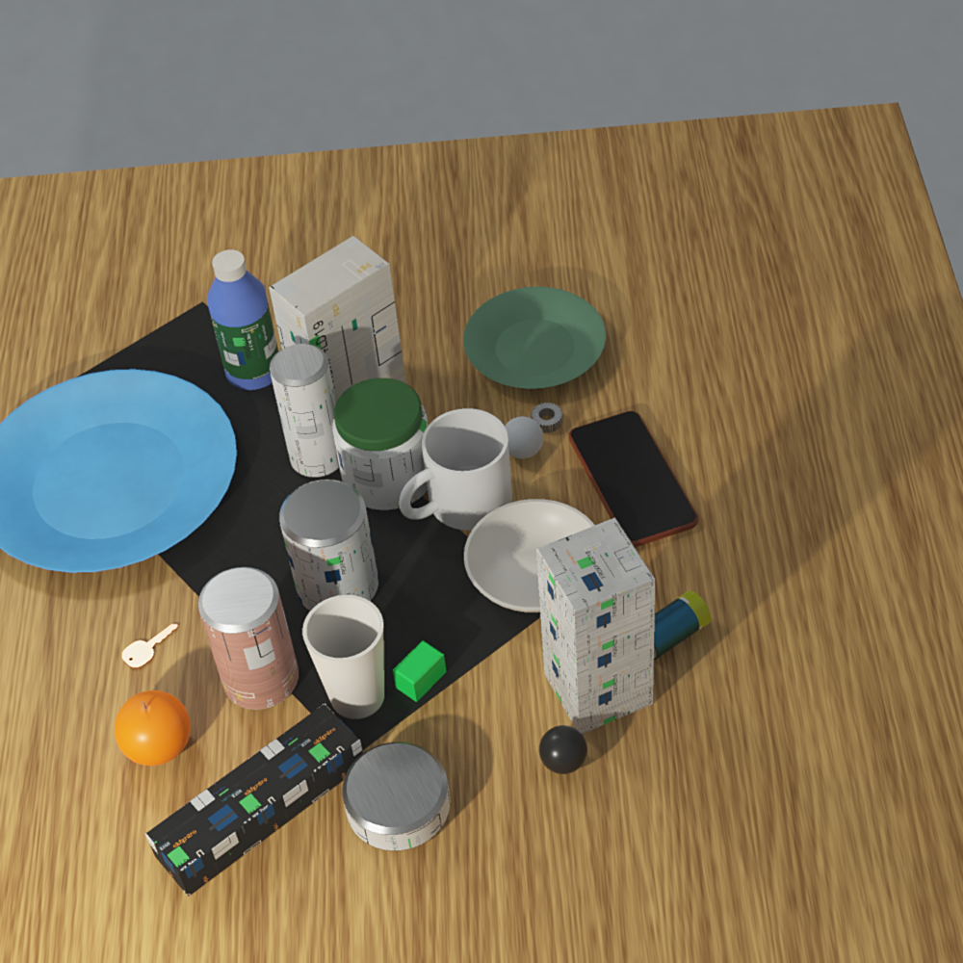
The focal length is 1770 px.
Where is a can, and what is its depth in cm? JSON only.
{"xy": [248, 637], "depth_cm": 143.4}
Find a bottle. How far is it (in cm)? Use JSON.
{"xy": [242, 322], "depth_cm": 169.1}
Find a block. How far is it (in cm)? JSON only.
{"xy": [419, 670], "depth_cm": 149.8}
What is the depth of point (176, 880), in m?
1.409
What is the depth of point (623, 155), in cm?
195.6
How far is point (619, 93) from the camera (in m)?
3.306
